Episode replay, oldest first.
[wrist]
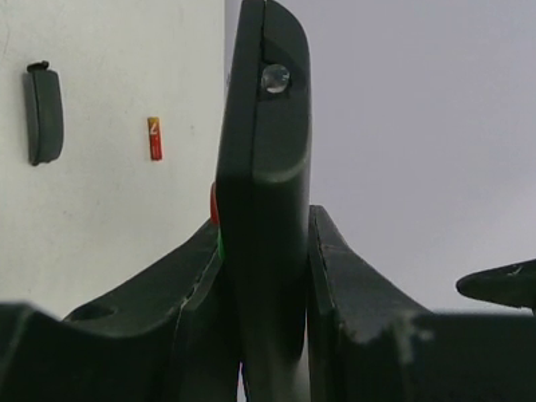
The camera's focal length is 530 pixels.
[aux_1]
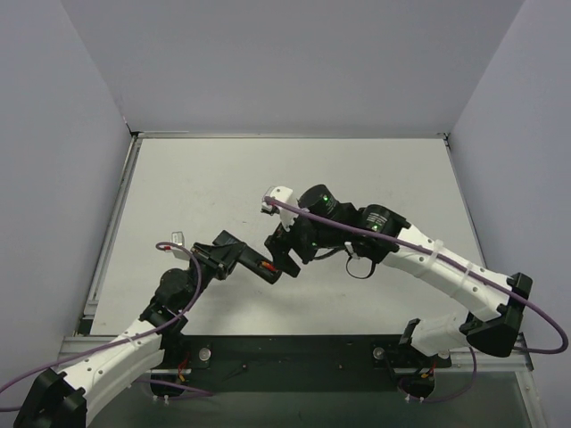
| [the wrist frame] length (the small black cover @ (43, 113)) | 6.2 cm. |
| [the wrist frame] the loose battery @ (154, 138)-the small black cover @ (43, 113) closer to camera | The small black cover. |
